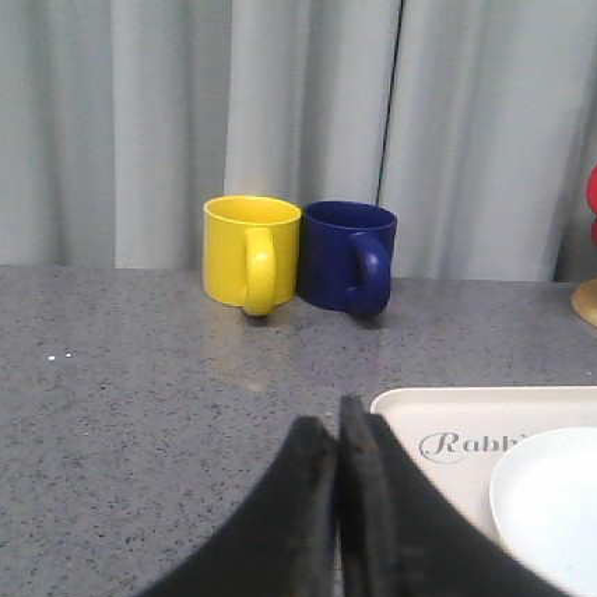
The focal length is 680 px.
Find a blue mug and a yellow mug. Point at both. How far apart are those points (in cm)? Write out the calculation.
Blue mug: pixel (348, 236), depth ≈ 58.9 cm
Yellow mug: pixel (252, 231), depth ≈ 57.5 cm
Difference in the image plane ≈ 8.1 cm
Depth difference = 58.9 - 57.5 = 1.4 cm
Total distance = sqrt(difference in the image plane^2 + depth difference^2) = sqrt(8.1^2 + 1.4^2) = 8.2 cm
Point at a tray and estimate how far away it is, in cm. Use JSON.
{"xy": [453, 429], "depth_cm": 45.8}
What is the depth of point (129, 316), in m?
0.576
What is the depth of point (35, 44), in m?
0.600
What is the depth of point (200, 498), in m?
0.378
